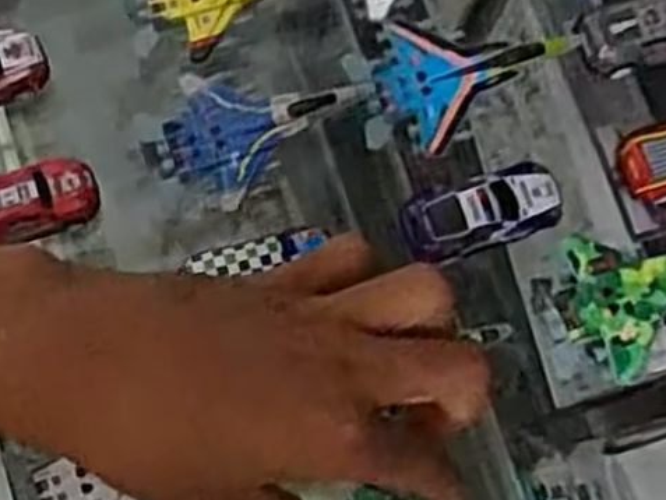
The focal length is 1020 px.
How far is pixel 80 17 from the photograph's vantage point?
93.2 centimetres

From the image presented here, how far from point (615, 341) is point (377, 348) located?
0.12 metres

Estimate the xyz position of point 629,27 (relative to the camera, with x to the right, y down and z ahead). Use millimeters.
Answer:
(120, -91, 442)

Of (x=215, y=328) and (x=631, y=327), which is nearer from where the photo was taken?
(x=215, y=328)

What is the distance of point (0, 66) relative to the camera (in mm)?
410

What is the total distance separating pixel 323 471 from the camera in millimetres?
320

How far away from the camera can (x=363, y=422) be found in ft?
1.03

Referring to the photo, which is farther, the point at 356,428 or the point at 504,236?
the point at 504,236

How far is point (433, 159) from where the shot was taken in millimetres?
424

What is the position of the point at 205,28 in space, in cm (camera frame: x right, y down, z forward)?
(-5.3, -9.2, 42.4)

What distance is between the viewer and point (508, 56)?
0.43m

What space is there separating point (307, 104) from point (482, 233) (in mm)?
86

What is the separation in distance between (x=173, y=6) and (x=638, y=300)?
220mm

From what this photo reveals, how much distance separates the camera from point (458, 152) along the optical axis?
0.43 meters

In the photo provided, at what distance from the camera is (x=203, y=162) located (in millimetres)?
408

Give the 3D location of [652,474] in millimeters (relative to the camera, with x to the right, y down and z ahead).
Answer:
(164, 116, 545)

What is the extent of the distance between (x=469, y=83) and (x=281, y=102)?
7.7 cm

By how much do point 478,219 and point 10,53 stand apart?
0.20 metres

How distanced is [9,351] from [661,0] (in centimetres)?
30.7

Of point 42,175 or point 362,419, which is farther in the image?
point 42,175

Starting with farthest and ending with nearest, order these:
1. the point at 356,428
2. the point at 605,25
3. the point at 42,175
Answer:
the point at 605,25, the point at 42,175, the point at 356,428

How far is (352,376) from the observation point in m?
0.32

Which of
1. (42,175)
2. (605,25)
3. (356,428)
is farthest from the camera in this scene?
(605,25)
